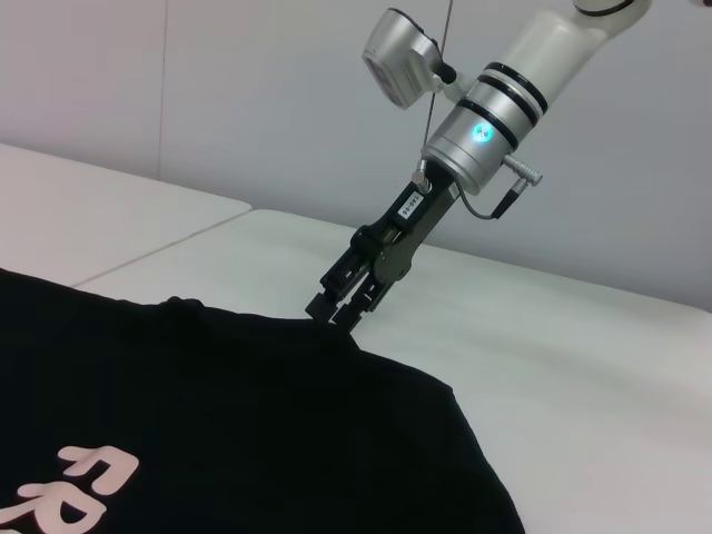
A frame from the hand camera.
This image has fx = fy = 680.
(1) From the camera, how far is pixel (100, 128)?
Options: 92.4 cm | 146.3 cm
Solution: 92.4 cm
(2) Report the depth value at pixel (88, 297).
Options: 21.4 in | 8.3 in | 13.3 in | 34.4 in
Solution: 21.4 in
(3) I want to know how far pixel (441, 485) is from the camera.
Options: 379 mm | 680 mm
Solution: 379 mm
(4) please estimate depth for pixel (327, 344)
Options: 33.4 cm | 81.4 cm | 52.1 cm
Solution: 52.1 cm
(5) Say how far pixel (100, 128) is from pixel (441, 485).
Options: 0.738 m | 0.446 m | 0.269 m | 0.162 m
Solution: 0.738 m
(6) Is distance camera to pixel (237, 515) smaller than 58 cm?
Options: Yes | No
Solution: Yes
